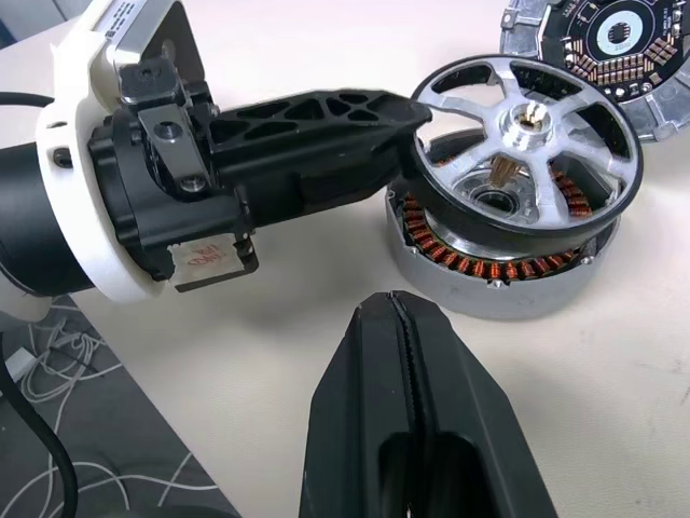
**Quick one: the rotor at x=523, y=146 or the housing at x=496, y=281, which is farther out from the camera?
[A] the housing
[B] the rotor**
A

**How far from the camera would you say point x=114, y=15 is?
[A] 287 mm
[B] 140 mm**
B

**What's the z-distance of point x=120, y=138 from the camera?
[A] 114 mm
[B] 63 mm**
A

